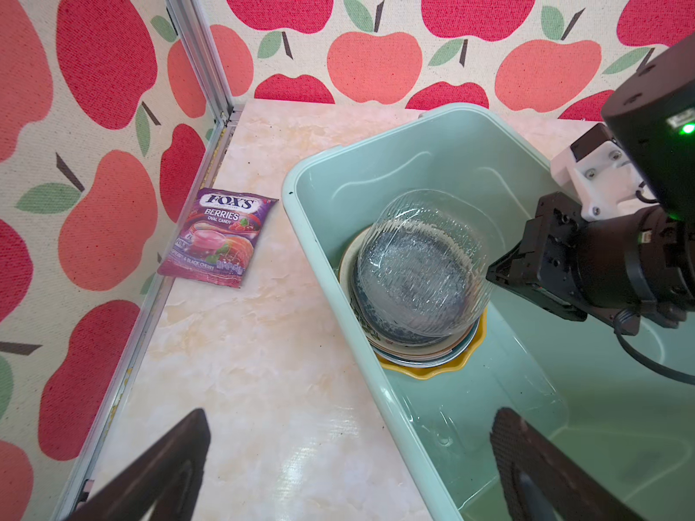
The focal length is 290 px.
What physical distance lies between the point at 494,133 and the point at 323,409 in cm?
36.0

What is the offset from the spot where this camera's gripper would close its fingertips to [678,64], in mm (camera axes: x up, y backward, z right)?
(120, -15, 128)

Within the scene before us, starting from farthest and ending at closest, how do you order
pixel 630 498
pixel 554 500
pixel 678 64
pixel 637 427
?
pixel 637 427 > pixel 630 498 > pixel 678 64 > pixel 554 500

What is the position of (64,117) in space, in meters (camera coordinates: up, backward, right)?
(0.150, -0.329, -0.318)

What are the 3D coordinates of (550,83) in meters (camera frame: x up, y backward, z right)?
(0.337, -0.580, 0.413)

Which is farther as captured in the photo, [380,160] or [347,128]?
[347,128]

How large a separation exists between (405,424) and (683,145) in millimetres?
180

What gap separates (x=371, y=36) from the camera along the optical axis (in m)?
0.54

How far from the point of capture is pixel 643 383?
0.27 m

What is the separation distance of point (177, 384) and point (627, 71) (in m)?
0.92

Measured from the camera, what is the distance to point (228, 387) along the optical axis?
1.219ft

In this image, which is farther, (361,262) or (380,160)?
(361,262)

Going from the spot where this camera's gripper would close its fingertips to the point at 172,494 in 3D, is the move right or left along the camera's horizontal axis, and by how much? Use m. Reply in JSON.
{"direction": "left", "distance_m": 0.048}

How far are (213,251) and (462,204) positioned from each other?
0.36m

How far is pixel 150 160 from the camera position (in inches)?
18.43

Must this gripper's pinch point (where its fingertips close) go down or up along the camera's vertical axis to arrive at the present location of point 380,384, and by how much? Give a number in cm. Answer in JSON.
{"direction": "down", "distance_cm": 2.7}

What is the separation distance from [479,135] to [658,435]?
0.31 meters

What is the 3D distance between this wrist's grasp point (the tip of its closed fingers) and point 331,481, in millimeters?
288

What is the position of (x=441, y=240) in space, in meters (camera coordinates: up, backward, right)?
(0.026, -0.400, 0.130)

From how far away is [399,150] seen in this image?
329 mm

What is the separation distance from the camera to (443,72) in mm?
578

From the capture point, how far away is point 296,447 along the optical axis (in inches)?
13.37

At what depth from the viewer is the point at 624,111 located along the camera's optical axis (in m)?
0.12

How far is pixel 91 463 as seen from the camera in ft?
1.20

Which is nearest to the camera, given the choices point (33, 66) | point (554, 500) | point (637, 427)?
point (554, 500)

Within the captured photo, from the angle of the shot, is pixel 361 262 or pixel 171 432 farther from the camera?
pixel 361 262

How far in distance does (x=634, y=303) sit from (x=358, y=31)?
1.886ft
